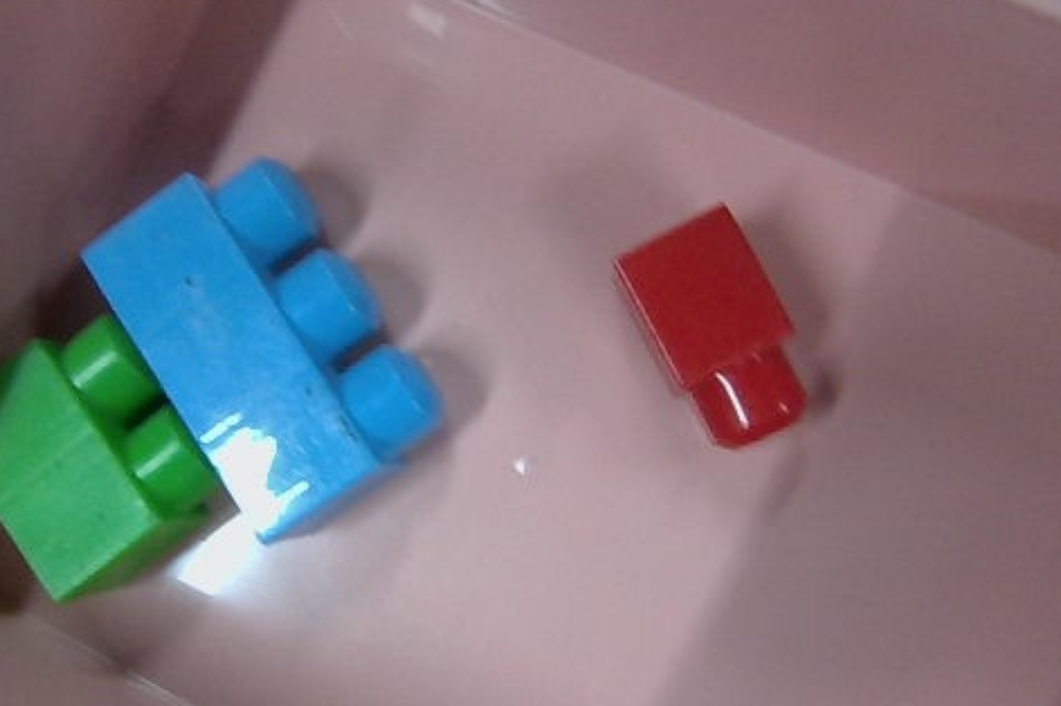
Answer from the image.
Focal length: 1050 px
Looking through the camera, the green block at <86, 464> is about 28.1 centimetres away.
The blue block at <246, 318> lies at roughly 27.6 centimetres from the camera.
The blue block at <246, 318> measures 6.0 centimetres across.
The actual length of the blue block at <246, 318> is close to 9.5 centimetres.
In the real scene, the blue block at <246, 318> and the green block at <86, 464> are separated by 5.9 centimetres, point to point.
